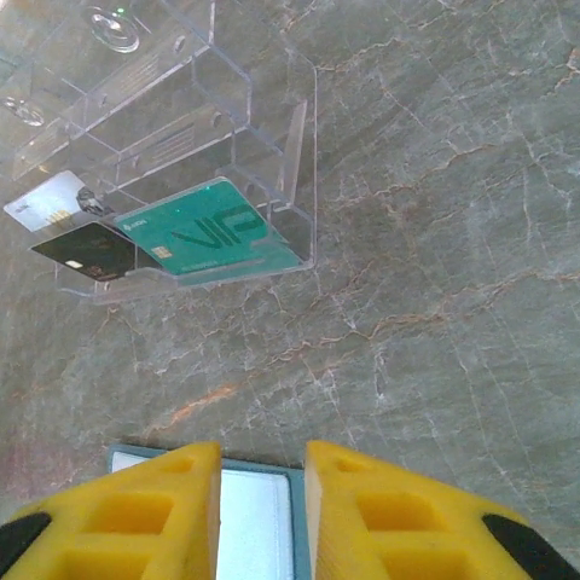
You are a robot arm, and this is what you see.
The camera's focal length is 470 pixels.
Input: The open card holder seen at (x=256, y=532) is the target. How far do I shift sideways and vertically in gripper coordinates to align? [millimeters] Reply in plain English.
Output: The in-plane displacement from the gripper axis to the open card holder seen at (x=256, y=532) amounts to 3 mm left and 114 mm down.
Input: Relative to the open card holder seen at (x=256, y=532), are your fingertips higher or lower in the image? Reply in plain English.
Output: The fingertips are higher in the image.
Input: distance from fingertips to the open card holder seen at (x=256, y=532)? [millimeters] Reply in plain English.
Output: The straight-line distance between the gripper tips and the open card holder seen at (x=256, y=532) is 133 mm.
